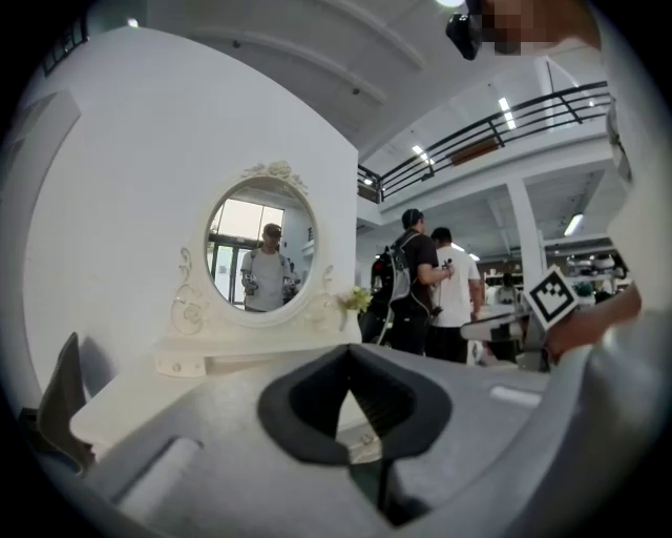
1. Tell me how far into the scene pixel (287, 147) sits, measured from the camera.
(a) 1548 mm
(b) 715 mm
(b)
2. what depth is pixel (464, 154) at
(a) 4873 mm
(b) 2124 mm
(c) 3217 mm
(b)
3. Give me the range from the camera to pixel (243, 364).
(a) 512 mm
(b) 246 mm
(c) 1068 mm
(a)
4. Between pixel (463, 159) and pixel (255, 324), which is nearer the lens?
(a) pixel (255, 324)
(b) pixel (463, 159)
(a)
5. Estimate the distance from the camera to pixel (271, 233).
(a) 711 mm
(b) 1333 mm
(c) 2498 mm
(d) 379 mm
(a)
6. Find the distance between pixel (433, 150) and the camera.
(a) 7751 mm
(b) 2581 mm
(c) 3724 mm
(d) 5373 mm
(b)
